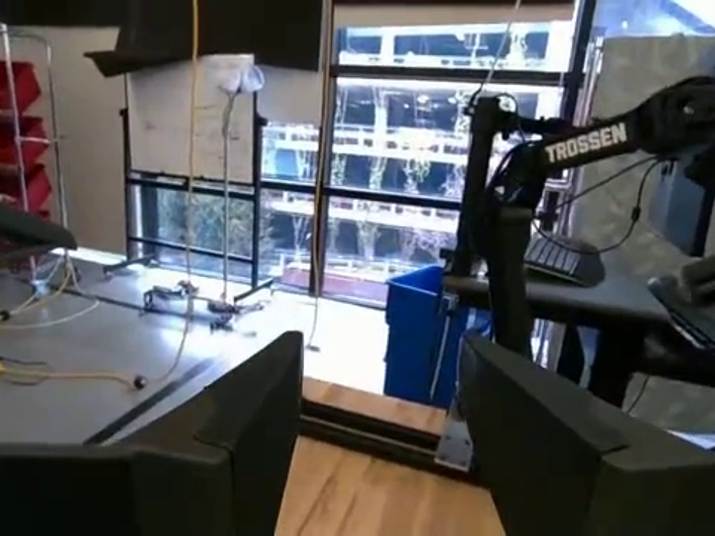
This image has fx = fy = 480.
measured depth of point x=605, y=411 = 0.07 m
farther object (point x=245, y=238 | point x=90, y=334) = point x=245, y=238
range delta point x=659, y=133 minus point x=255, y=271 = -3.10 m
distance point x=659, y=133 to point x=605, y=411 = 0.51 m
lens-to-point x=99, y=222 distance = 3.66 m
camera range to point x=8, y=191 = 3.02 m
